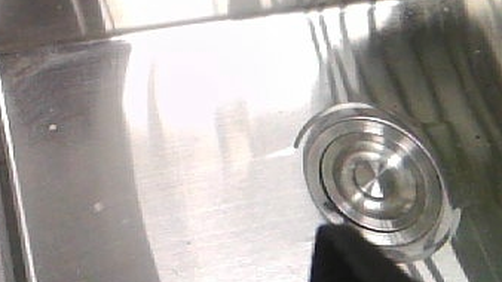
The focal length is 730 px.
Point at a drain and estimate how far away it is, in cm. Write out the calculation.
Location: (373, 175)
Opposite edges: (326, 112), (427, 255)
Size in pixels = √((427 - 326)² + (255 - 112)²) = 175 px
Actual size ≈ 13.5 cm
Distance from the camera = focal length · actual size / size in pixels = 730 · 13.5 / 175 = 56.3 cm
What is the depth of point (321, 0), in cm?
64.6
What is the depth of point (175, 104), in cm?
59.2
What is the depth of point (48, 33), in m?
0.580
